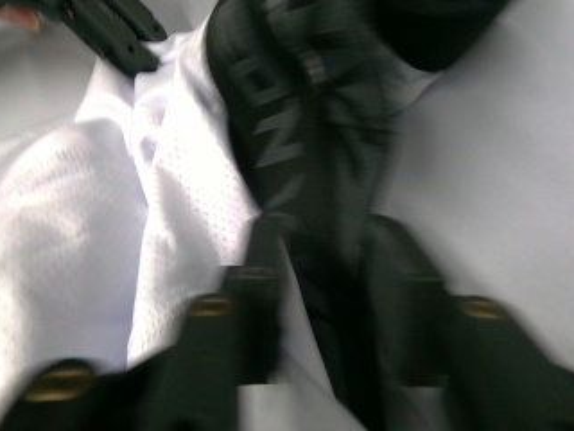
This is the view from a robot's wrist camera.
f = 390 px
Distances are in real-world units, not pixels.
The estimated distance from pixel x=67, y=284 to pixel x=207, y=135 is nine centimetres.
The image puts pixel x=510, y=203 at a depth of twelve centimetres.
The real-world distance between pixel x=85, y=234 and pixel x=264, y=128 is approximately nine centimetres.
